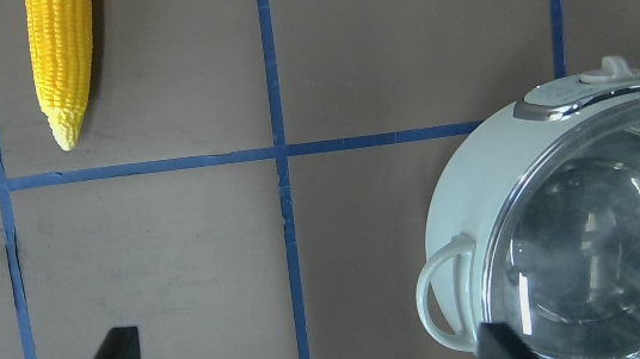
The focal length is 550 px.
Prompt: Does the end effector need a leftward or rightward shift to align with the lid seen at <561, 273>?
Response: right

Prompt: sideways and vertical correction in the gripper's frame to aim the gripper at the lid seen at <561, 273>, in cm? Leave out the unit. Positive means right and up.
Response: (22.2, -7.6)

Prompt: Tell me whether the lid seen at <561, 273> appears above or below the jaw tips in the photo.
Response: above

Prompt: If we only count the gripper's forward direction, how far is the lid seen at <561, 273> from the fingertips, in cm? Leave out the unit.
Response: 26.3

